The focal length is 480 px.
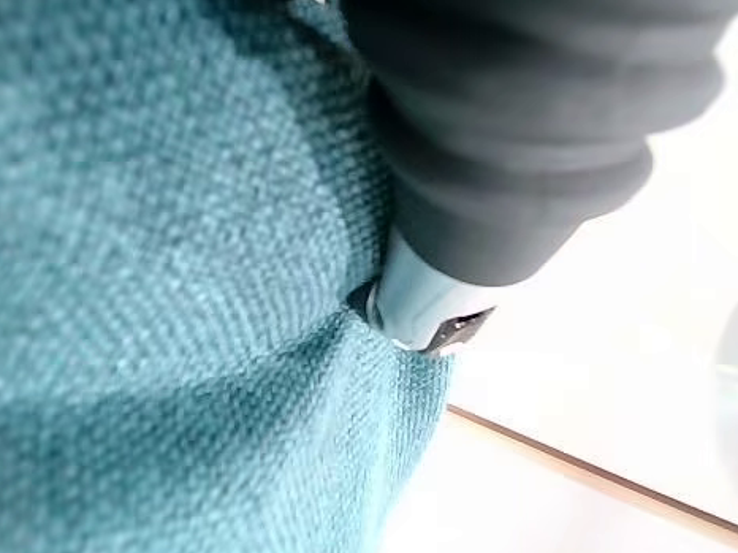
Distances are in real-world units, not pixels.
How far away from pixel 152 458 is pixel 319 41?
7.1 cm

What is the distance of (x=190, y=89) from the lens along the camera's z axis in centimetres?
6.5

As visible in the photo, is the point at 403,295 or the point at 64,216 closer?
the point at 64,216

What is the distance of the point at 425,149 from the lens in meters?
0.073

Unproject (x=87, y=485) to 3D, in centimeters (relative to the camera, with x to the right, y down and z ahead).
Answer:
(-3.9, 2.9, 6.7)

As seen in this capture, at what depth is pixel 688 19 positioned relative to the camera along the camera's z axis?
0.176ft

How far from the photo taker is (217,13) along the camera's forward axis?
0.065 meters

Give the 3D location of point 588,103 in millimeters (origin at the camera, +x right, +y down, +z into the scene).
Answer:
(28, -22, 62)

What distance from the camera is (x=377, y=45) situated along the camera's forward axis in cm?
6.6

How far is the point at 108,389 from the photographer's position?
0.070 m

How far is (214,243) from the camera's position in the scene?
2.85 inches

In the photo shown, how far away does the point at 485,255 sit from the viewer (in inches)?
3.17

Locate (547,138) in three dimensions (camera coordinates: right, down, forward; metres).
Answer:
(0.024, -0.019, 0.066)

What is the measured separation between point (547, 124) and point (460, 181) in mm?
15

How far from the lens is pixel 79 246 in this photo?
61 millimetres

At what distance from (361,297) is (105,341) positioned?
0.042 metres
